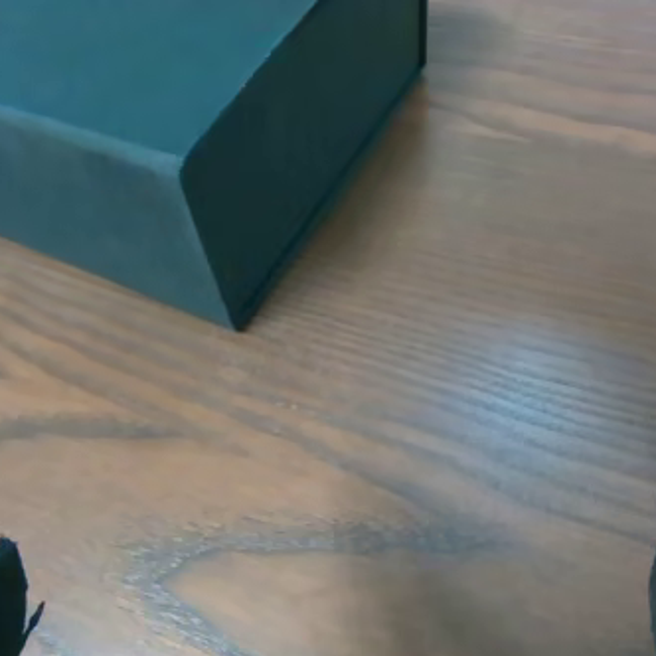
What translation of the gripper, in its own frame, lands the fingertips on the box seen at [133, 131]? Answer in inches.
2.2 in to the left / 2.1 in up / 4.8 in forward
